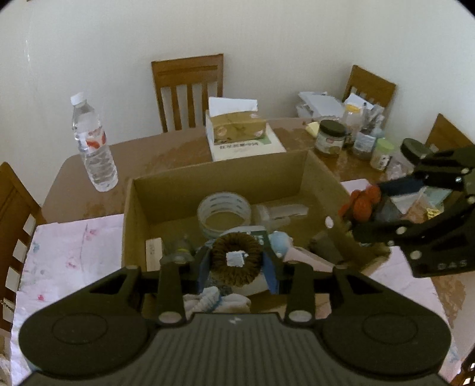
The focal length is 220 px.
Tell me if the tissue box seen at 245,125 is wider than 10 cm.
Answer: No.
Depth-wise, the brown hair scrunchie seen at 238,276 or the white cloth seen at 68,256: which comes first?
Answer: The brown hair scrunchie.
